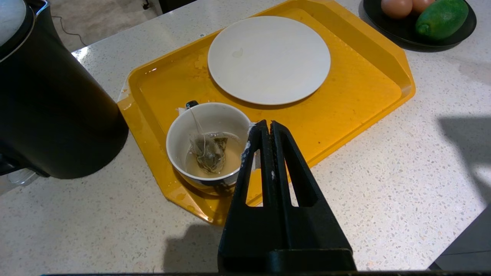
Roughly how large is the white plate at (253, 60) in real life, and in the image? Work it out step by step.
Real span ≈ 20.0 cm
Opposite edges: (208, 60), (330, 60)
Span in the image = 330 - 208 = 122 px
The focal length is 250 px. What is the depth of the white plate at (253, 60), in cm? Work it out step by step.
Depth = focal length · real span / span in the image = 250 · 20.0 / 122 = 41.0 cm
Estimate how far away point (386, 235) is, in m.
0.296
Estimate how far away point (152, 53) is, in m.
0.439
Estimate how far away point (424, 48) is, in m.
0.446
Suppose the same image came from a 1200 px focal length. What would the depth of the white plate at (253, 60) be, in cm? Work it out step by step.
Depth = focal length · real span / span in the image = 1200 · 20.0 / 122 = 196.7 cm
